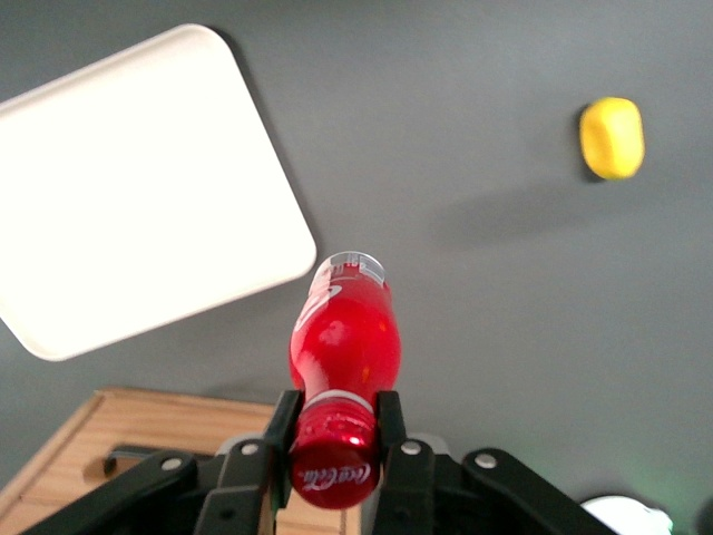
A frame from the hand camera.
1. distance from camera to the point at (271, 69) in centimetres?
40.6cm.
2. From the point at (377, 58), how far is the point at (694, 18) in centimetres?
30.0cm.
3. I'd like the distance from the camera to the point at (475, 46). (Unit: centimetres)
40.4cm.
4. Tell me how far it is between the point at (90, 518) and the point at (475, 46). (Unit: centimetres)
44.3cm.
